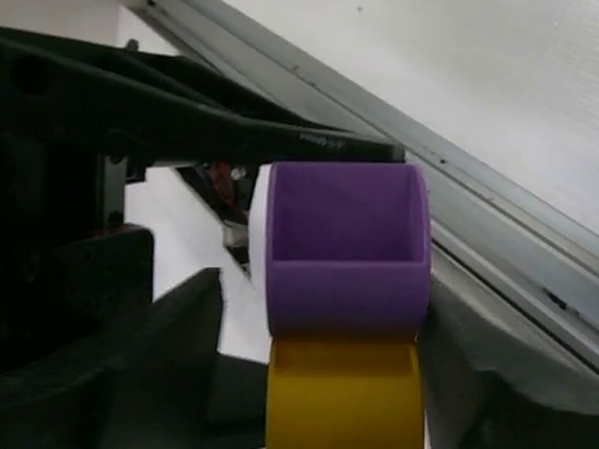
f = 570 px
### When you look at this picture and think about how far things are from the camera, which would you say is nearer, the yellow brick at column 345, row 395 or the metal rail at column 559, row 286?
The yellow brick

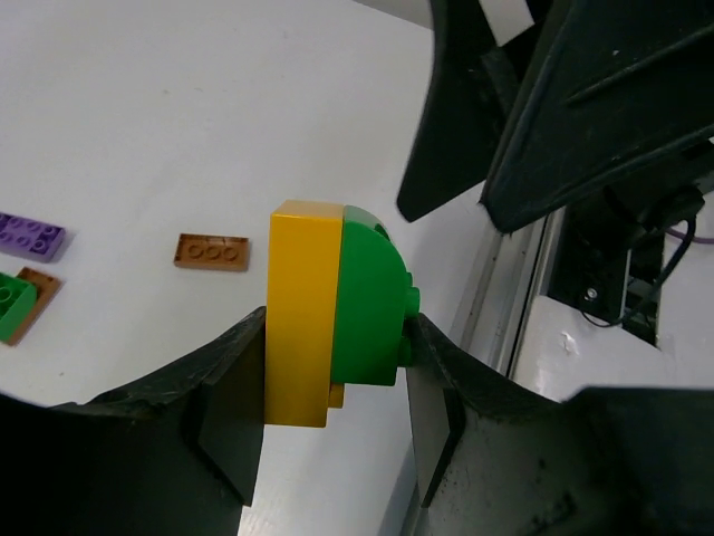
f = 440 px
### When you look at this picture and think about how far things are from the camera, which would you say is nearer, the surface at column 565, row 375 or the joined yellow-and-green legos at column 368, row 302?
The joined yellow-and-green legos at column 368, row 302

